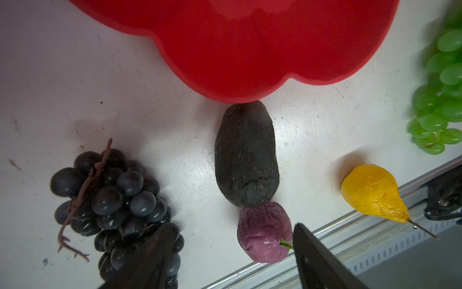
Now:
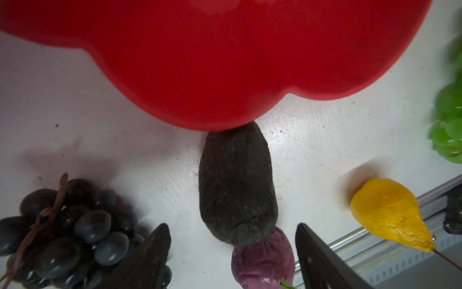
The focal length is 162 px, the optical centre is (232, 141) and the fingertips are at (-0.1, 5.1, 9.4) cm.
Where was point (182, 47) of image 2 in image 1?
[210, 41]
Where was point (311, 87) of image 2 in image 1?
[307, 74]
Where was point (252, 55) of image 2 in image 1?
[262, 51]
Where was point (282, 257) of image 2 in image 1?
[282, 224]
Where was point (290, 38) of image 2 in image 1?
[291, 39]
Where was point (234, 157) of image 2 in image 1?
[247, 127]
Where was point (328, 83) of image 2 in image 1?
[320, 72]
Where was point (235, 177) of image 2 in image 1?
[247, 143]
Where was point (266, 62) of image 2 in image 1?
[273, 56]
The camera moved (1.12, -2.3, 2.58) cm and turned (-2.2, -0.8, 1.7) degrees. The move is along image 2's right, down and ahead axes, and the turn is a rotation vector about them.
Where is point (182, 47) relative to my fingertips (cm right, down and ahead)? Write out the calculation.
Match in image 1: (210, 41)
Lens distortion: small
With the camera's turn undone = (210, 41) rotated by (2.2, 0.8, -1.7) degrees = (209, 33)
Parallax in x = 209 - 182 = 27 px
Pixels from centre = 209 - 232 = -23 px
Depth = (focal length * move right - pixels from centre * move ahead) / parallax = (162 * 1.12 - (-23) * 2.58) / 27 = (181.44 - (-59.34)) / 27 = 240.78 / 27 = 8.9 cm
Right of the camera ~ -2.7 cm
Down from the camera ~ -4.9 cm
Offset = (right, down, depth) - fingertips = (-2.7, -4.9, 8.9) - (-0.1, 5.1, 9.4) = (-2.6, -10.0, -0.5) cm
Is that point where the fingertips would close? no
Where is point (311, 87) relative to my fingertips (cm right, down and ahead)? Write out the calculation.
Match in image 1: (307, 74)
Lens distortion: small, but non-square pixels can throw off triangulation
Depth by eye ~ 8.4 cm
Right of the camera = (x - centre x) * depth / focal length = (311 - 232) * 8.4 / 162 = 4.1 cm
Down from the camera = (y - centre y) * depth / focal length = (87 - 141) * 8.4 / 162 = -2.8 cm
Offset = (right, down, depth) - fingertips = (4.1, -2.8, 8.4) - (-0.1, 5.1, 9.4) = (4.2, -7.9, -1.0) cm
Is that point where the fingertips would close? no
